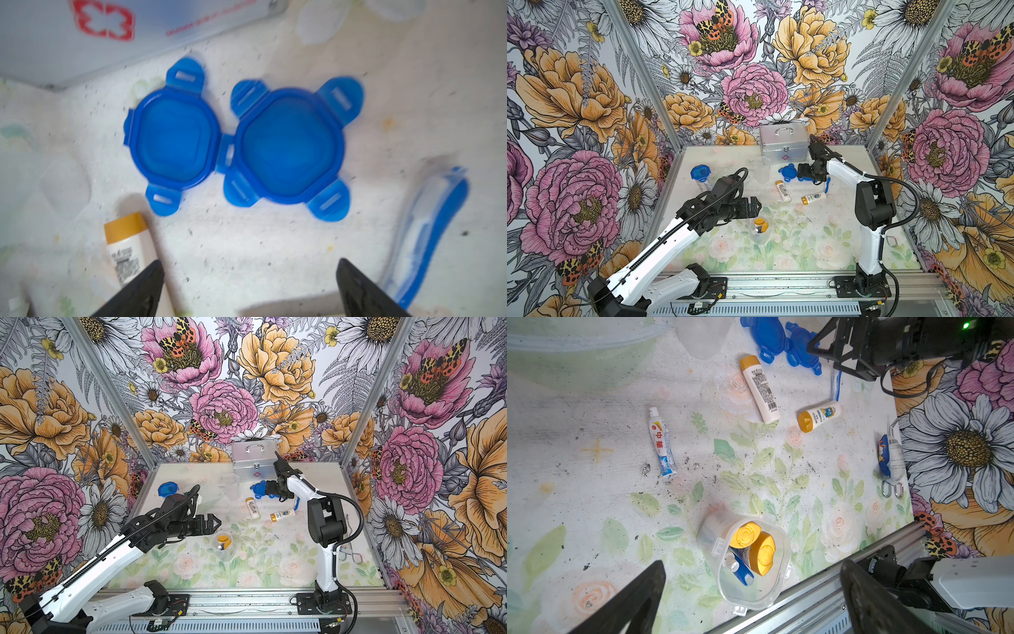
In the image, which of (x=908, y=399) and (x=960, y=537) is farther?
(x=908, y=399)

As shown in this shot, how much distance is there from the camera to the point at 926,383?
0.573 m

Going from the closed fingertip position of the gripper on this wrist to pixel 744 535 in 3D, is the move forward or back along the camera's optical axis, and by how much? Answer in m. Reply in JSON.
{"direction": "forward", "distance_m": 0.089}

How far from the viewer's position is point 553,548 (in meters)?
0.206

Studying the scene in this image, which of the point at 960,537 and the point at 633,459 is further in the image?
the point at 960,537

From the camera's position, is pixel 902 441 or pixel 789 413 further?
pixel 902 441

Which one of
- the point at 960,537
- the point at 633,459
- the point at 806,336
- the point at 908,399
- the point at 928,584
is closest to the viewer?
the point at 633,459

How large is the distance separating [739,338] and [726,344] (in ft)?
0.113

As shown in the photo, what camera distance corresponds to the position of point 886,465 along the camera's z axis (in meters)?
0.504

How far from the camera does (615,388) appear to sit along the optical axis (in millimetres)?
249

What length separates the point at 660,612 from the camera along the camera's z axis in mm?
246

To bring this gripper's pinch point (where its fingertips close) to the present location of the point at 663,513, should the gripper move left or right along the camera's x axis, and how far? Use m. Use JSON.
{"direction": "left", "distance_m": 0.134}

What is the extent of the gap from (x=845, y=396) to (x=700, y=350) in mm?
382

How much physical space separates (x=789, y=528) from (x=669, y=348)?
0.367 m

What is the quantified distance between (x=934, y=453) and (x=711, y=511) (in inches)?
28.12

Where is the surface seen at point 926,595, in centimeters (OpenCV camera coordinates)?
(32.3, 22.1, 33.5)

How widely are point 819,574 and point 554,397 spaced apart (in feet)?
1.702

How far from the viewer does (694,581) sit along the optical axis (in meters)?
0.270

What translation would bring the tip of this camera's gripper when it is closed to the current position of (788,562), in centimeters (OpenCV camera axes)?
(3.5, 4.1, 9.2)

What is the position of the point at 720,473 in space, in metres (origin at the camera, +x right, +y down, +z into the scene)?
(-0.059, 0.005, 0.304)

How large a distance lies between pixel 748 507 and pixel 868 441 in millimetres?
413

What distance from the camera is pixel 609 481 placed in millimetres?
235

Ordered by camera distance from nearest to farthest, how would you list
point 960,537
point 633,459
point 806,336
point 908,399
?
1. point 633,459
2. point 806,336
3. point 960,537
4. point 908,399

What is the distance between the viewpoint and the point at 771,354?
367mm

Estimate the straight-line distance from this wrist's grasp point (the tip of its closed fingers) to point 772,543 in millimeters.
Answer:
109

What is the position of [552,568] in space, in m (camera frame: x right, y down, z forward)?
(-0.233, 0.105, 0.204)

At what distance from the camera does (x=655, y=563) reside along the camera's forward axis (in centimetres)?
8.9
